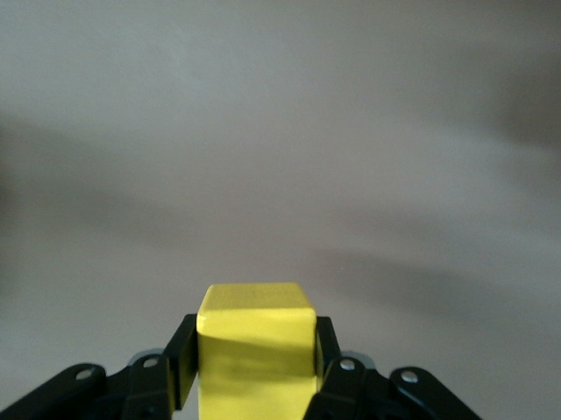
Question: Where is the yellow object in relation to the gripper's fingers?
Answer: The yellow object is between the two black gripper fingers.

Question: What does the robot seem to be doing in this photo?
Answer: gripping and holding an object

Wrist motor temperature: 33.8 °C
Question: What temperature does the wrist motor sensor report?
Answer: 33.8 °C

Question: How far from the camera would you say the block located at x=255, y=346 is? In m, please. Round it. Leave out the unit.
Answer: 0.14

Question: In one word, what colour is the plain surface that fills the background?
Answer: grey

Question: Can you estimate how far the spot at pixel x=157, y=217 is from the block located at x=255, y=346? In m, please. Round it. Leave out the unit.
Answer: 0.36

